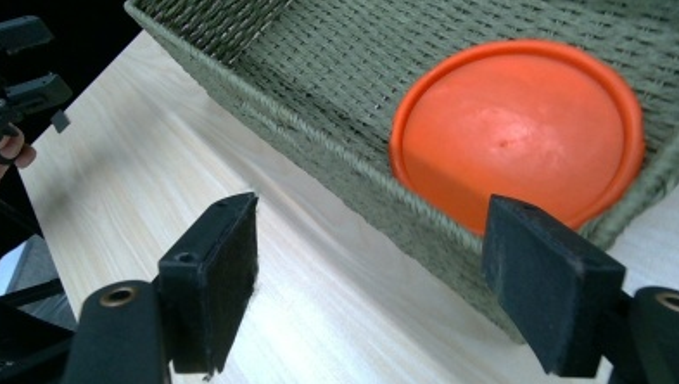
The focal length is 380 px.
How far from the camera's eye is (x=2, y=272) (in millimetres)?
1640

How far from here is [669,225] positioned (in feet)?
0.693

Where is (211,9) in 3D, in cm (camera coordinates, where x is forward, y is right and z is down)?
(36.3, -12.5, -17.8)

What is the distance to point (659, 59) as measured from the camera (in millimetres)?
249

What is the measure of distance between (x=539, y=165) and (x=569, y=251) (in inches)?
7.29

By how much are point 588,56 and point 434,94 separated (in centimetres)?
9.7

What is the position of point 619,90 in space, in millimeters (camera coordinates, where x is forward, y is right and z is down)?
(225, 167, -60)

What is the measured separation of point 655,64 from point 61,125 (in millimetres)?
665

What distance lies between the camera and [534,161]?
0.774 feet

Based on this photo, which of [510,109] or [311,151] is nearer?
[311,151]

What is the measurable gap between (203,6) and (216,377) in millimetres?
328

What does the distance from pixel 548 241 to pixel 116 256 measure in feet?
1.321

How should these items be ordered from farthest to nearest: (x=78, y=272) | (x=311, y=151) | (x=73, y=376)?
(x=78, y=272) > (x=311, y=151) > (x=73, y=376)

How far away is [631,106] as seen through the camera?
21.9cm

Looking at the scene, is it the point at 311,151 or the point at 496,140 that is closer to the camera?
the point at 311,151

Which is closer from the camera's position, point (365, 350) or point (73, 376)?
point (73, 376)

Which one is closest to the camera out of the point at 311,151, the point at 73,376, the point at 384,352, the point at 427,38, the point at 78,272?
the point at 73,376

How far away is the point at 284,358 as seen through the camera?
264mm

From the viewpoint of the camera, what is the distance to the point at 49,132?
534 mm

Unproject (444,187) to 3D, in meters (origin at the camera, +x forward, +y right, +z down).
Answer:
(0.249, 0.069, -0.003)

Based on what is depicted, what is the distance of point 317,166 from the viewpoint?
0.249 m

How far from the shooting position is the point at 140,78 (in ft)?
1.629

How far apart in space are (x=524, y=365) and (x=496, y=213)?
0.160 meters
